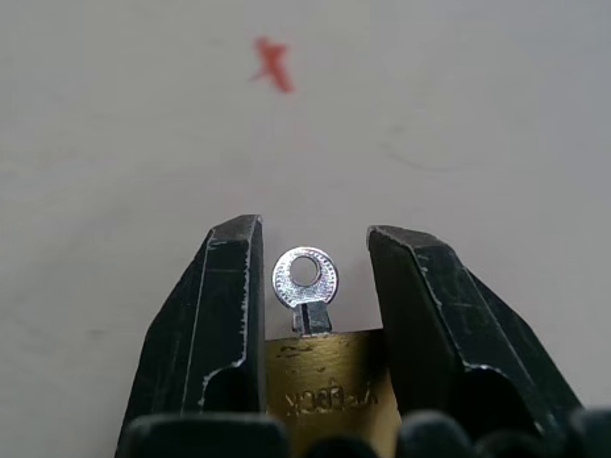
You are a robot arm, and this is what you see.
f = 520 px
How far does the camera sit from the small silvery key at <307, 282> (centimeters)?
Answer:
10.4
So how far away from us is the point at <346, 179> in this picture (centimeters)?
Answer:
12.4
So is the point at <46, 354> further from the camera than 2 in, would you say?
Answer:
yes
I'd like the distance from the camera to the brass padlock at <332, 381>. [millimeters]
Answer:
92
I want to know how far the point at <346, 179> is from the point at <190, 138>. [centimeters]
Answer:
3.8
